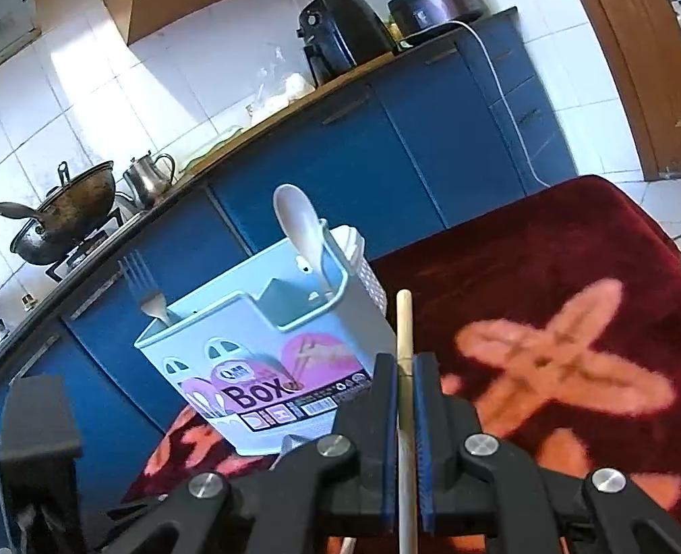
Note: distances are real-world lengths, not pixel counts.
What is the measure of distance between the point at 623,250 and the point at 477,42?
3.646 feet

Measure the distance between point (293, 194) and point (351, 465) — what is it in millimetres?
224

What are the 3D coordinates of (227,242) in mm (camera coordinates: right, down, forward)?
(-223, -65, 789)

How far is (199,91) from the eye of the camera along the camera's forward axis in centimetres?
119.8

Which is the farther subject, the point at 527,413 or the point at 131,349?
the point at 131,349

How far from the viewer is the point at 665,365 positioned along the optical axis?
0.175 metres

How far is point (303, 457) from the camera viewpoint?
0.077m

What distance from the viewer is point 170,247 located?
735 millimetres

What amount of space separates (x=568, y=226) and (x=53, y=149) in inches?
51.42

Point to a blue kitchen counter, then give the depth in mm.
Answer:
(333,157), 893 mm

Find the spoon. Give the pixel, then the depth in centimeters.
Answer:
(299,218), 28.3 centimeters

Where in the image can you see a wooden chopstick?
[404, 326]

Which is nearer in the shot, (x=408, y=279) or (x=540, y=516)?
(x=540, y=516)

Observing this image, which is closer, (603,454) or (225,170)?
(603,454)

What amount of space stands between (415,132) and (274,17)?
0.775m

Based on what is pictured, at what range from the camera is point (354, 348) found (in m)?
0.268

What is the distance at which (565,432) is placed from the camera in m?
0.188

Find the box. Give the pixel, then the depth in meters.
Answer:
[265, 366], 0.277 meters

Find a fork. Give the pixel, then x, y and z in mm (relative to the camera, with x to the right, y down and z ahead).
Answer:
(147,292), at (-178, 15, 351)

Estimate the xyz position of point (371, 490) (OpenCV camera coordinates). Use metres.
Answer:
(0.005, 0.041, 0.072)

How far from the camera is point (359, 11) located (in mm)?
1075

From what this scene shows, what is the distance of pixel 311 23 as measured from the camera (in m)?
1.080
